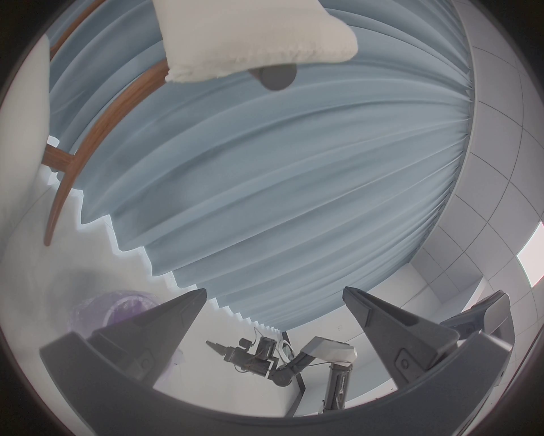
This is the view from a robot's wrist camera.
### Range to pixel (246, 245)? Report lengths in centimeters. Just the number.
67.2

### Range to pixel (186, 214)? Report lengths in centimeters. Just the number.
42.5

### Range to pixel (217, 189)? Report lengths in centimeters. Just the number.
41.9

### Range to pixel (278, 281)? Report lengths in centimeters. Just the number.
96.8

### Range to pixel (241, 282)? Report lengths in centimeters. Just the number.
81.3

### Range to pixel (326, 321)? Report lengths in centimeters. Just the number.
205.7

